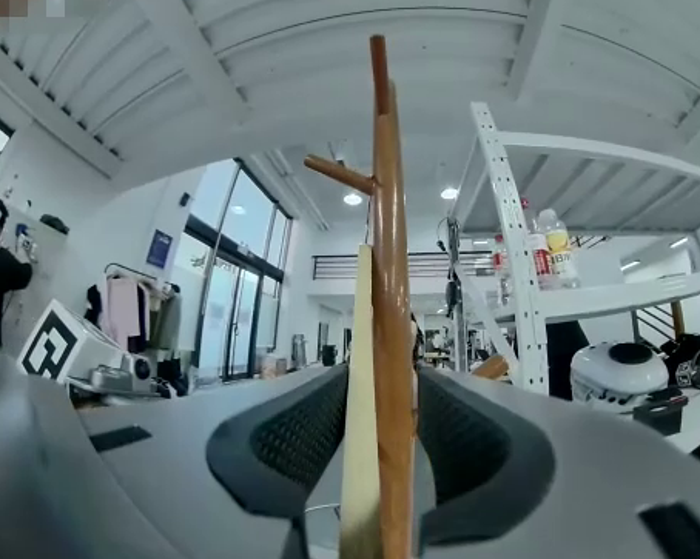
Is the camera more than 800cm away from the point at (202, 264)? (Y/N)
N.
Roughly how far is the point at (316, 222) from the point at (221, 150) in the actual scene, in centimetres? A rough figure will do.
~484cm
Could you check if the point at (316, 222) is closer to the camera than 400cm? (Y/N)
N.
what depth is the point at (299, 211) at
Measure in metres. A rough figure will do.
It's roughly 5.75m from the lens.
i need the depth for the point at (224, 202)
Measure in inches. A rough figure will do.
It's about 152in away.
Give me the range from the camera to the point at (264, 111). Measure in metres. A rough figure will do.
The point at (264, 111) sits about 1.40m away.
